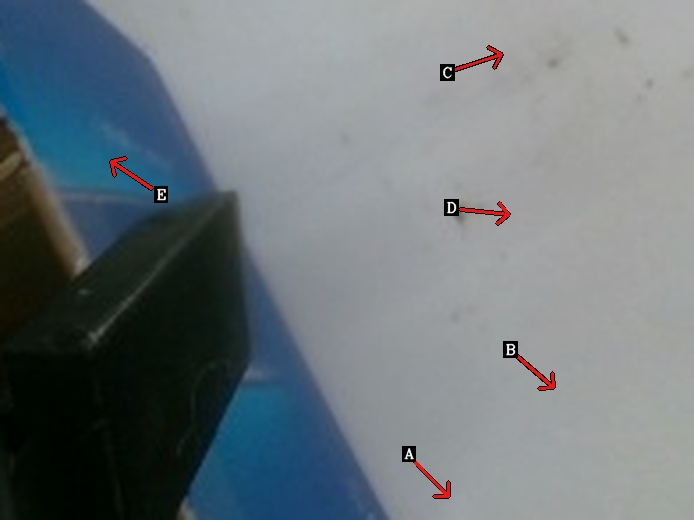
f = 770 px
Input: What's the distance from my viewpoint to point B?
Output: About 304 millimeters.
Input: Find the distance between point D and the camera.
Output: About 312 millimeters.
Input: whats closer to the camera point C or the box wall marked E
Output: The box wall marked E.
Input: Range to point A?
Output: About 308 millimeters.
